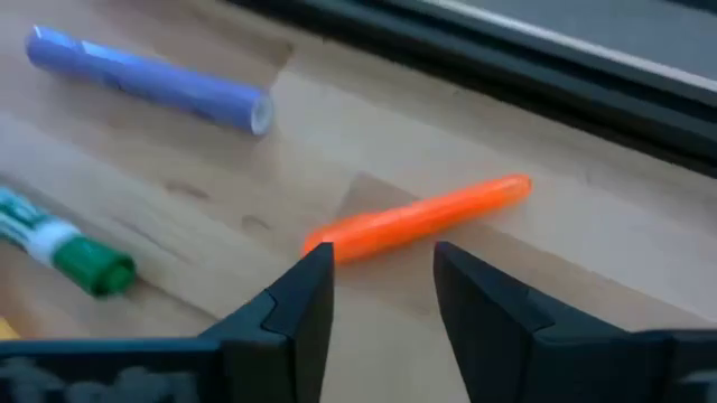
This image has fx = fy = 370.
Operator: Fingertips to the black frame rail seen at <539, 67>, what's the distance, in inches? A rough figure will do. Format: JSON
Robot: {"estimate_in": 4}
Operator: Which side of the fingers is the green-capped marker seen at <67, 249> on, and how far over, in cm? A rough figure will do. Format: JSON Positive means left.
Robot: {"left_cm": 12}
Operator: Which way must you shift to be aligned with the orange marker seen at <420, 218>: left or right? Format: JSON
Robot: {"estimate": "right"}
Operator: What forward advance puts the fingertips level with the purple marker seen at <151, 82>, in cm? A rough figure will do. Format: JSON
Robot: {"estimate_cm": 7}
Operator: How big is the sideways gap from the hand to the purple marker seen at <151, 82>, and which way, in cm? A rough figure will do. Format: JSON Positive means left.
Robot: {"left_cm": 10}
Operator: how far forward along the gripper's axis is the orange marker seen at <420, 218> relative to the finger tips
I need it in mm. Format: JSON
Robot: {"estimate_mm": 31}
